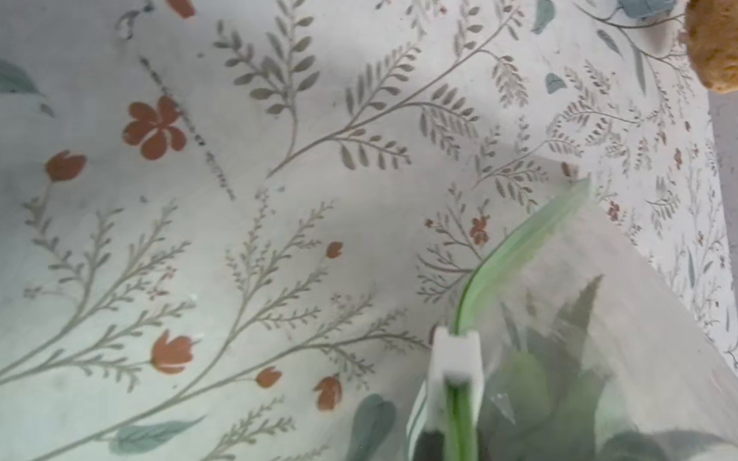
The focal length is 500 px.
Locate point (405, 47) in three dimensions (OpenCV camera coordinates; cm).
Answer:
(1.5, -6.9, 19.4)

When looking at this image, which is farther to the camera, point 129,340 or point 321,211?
point 321,211

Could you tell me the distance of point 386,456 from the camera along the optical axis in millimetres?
192

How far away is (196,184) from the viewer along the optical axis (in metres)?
0.155

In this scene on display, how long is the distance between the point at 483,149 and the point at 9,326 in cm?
16.7

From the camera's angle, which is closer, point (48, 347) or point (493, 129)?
point (48, 347)

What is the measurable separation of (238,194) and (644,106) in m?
0.279

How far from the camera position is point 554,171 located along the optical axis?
251mm

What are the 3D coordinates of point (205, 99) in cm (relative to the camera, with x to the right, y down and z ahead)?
(-4.6, -3.7, 15.5)

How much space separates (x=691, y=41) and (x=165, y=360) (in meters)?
0.377

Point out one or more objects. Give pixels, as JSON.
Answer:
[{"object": "white slider", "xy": [457, 355]}]

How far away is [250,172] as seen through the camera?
0.163 m

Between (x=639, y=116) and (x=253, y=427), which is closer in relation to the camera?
(x=253, y=427)

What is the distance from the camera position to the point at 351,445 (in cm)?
18.4

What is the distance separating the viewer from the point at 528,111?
0.238 meters

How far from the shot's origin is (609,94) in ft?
0.927

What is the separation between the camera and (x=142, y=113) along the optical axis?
5.77 inches
